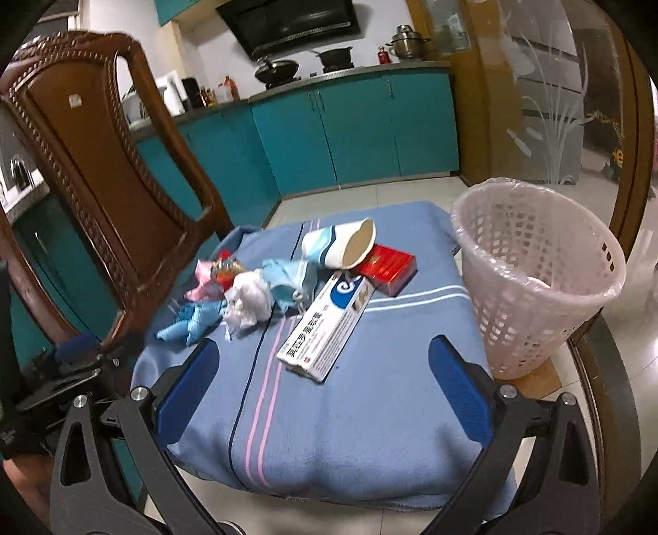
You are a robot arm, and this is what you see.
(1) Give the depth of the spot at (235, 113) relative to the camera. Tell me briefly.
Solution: It's 117.8 centimetres away.
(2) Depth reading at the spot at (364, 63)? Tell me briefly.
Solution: The depth is 142.0 centimetres.
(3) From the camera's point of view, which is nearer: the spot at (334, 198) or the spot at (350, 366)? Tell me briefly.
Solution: The closer one is the spot at (350, 366).
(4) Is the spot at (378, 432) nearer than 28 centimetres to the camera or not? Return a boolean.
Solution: true
